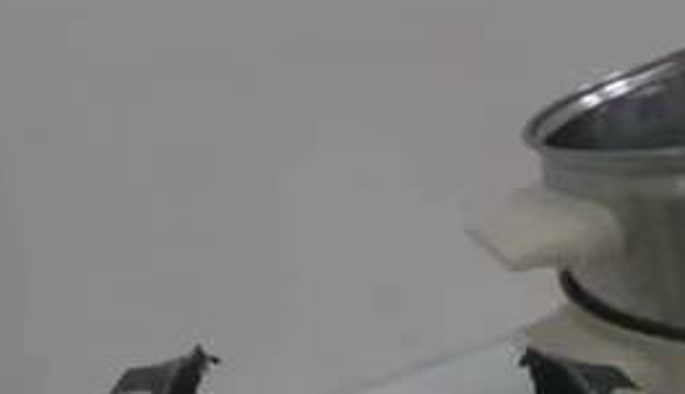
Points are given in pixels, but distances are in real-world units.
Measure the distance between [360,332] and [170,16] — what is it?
0.31 meters

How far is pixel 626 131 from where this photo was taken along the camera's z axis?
0.47 metres

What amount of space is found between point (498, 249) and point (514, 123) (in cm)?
39.4

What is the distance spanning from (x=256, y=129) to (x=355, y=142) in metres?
0.08

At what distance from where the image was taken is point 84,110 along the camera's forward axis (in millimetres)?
695

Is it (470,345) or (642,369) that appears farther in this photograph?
(470,345)

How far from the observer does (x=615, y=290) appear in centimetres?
34.5

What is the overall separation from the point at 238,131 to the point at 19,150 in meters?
0.18

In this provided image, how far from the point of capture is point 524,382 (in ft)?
2.20

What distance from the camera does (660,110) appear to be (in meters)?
0.48

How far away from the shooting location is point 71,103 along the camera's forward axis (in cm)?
69.3

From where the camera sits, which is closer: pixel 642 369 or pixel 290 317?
pixel 642 369

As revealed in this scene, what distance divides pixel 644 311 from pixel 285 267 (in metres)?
0.43

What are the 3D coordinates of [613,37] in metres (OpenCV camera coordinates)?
(0.227, -0.133, 0.724)

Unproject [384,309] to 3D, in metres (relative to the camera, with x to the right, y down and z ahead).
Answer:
(0.035, 0.095, 0.740)

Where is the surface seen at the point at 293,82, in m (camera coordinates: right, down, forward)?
(-0.041, -0.094, 0.705)

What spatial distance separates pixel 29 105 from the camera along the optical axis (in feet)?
2.27

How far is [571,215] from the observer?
1.123 feet

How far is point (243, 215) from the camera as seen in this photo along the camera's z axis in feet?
2.36

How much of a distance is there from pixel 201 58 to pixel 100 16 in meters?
0.09
